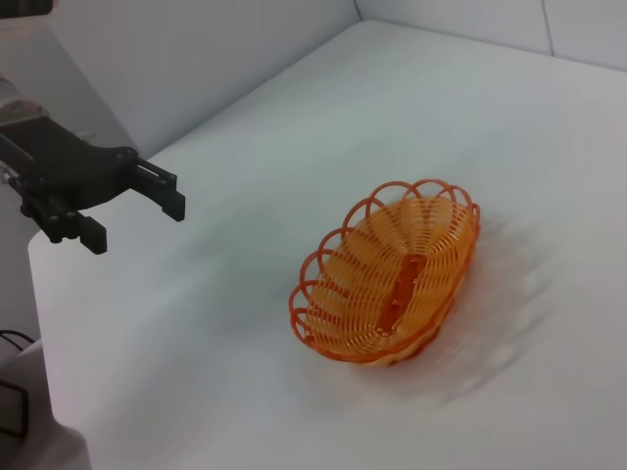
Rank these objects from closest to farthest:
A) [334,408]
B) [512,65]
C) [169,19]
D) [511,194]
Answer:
1. [334,408]
2. [511,194]
3. [512,65]
4. [169,19]

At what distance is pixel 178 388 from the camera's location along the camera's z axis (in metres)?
0.491

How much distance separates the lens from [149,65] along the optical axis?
2.737ft

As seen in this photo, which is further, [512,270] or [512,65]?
[512,65]

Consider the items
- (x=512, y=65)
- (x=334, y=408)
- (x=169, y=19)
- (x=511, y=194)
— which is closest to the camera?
(x=334, y=408)

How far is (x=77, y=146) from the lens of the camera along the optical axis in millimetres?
479

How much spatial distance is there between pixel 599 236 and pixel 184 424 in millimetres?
335

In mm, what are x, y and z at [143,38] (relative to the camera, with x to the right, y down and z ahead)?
(-241, -270, 816)

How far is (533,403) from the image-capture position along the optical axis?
35.1 cm

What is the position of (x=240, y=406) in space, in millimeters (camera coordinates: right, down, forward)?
(-60, 128, 446)

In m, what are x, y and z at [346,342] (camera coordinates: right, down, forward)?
(0.019, 0.078, 0.438)

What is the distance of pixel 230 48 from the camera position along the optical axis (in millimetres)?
870

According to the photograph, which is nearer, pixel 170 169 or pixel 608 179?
pixel 608 179

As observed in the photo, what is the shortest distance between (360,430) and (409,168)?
0.280m

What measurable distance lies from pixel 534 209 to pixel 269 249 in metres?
0.247

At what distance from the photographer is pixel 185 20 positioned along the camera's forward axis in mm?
828

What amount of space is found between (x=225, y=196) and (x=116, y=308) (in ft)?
0.582

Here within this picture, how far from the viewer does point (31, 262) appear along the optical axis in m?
0.786

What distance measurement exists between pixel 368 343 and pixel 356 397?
4.2cm

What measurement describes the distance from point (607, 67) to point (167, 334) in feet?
1.576

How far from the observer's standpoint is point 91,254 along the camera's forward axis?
0.733 metres

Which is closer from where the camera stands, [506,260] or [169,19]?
[506,260]

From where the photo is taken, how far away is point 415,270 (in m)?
0.471
